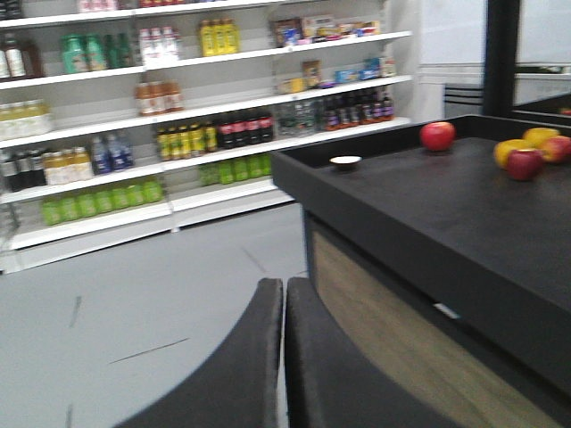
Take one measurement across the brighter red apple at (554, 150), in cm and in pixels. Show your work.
True span ≈ 6.5 cm
Endpoints: (554, 136), (554, 162)
Apparent span = 162 − 136 = 26 px
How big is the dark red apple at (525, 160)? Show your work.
True span ≈ 7.1 cm
Endpoints: (525, 149), (525, 180)
Apparent span = 180 − 149 = 31 px
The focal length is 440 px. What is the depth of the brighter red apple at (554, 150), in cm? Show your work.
Distance = focal length × true span ÷ apparent span = 440 × 6.5 ÷ 26 = 110.0 cm
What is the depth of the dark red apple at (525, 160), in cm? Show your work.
Distance = focal length × true span ÷ apparent span = 440 × 7.1 ÷ 31 = 100.8 cm
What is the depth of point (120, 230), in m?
2.636
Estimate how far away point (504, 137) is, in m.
1.352
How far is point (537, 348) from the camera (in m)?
0.507
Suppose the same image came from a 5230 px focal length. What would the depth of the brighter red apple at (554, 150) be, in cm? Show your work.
Distance = focal length × true span ÷ apparent span = 5230 × 6.5 ÷ 26 = 1307.5 cm
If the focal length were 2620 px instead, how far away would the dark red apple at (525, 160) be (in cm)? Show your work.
Distance = focal length × true span ÷ apparent span = 2620 × 7.1 ÷ 31 = 600.1 cm
